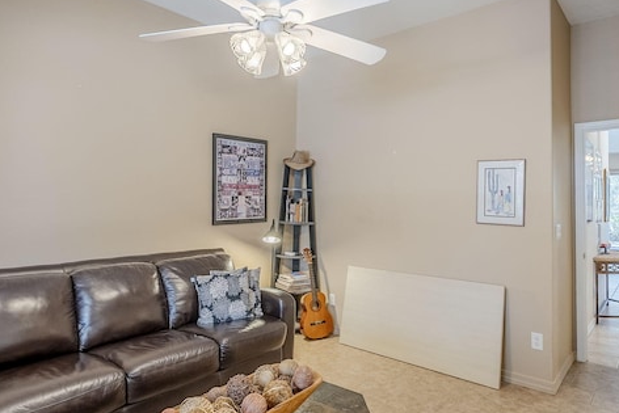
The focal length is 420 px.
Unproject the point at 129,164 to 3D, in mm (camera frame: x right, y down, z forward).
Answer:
(-1385, -322, 3302)

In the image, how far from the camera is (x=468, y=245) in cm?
331

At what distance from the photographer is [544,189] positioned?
292cm

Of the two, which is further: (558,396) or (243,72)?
(243,72)

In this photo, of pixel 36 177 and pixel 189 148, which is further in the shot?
pixel 189 148

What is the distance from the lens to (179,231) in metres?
3.61

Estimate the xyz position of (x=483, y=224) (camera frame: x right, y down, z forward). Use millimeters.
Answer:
(1387, 147, 3225)

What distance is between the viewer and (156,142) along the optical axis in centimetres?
345

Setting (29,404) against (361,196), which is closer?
(29,404)

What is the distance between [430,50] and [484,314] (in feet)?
7.35

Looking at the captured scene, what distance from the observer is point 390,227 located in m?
3.83

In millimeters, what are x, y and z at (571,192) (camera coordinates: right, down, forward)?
(2283, -125, 3491)

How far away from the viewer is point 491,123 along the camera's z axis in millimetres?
3185

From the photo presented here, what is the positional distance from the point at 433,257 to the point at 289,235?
1.65 m

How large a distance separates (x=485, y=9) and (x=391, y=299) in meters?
2.53

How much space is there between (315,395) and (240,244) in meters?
2.31

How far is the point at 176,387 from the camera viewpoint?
2.48 metres

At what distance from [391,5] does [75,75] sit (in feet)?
7.85

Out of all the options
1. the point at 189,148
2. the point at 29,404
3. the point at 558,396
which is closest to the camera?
the point at 29,404

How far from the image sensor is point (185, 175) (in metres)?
3.65

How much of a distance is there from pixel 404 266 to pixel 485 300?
2.56 feet

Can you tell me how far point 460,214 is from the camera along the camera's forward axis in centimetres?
335

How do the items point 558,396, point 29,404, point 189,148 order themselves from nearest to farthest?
point 29,404, point 558,396, point 189,148
